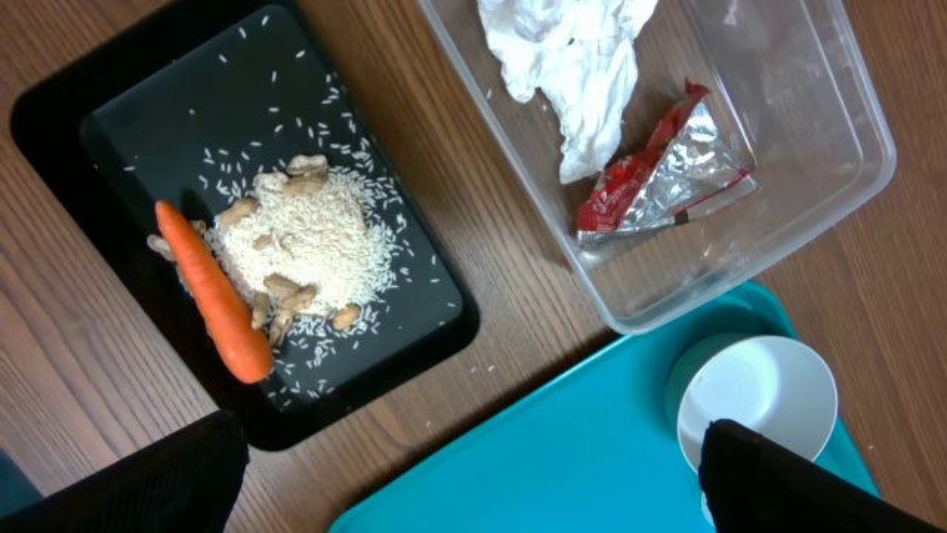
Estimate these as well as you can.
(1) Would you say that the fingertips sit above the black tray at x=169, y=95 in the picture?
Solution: No.
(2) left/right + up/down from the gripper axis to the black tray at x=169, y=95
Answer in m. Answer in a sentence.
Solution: To center the black tray at x=169, y=95 on the tool axis, the gripper moves 0.202 m left and 0.036 m up.
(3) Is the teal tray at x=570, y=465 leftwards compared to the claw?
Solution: No
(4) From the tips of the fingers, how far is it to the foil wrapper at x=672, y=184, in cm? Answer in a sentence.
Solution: The Euclidean distance from the gripper fingertips to the foil wrapper at x=672, y=184 is 26.8 cm.
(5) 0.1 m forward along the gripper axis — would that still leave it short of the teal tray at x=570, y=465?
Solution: Yes
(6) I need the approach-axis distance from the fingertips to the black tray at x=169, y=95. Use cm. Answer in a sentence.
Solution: Only counting the approach direction, the black tray at x=169, y=95 is forward of the fingertip plane by 26.2 cm.
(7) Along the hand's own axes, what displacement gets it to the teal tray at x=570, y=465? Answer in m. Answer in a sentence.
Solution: The hand-frame displacement from the fingertips to the teal tray at x=570, y=465 is 0.077 m right, 0.244 m down and 0.209 m forward.
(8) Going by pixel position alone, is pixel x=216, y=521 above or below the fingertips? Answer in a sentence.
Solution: In the photo, pixel x=216, y=521 is below the fingertips.
